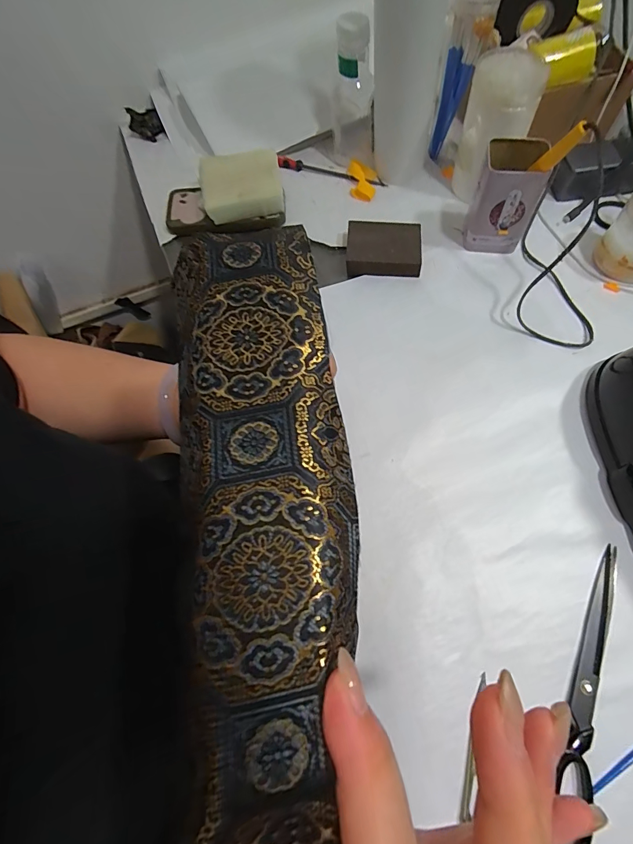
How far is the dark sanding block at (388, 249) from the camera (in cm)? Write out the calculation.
Opposite edges: (346, 249), (421, 249)
Actual size: about 10.2 cm
Size in the image = 421 - 346 = 75 px
Focal length: about 370 px
Distance from the camera = focal length * actual size / size in the image = 370 * 10.2 / 75 = 50.3 cm
